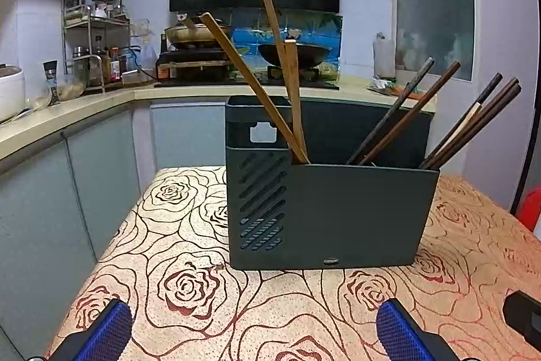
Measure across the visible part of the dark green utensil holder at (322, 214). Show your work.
Physical size ≈ 16.8 cm
Edge pixels: (331, 101), (333, 267)
Size in pixels = √((333 − 331)² + (267 − 101)²) = 166 px
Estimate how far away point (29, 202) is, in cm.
56.6
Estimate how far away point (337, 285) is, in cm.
28.7
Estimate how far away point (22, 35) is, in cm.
74.6
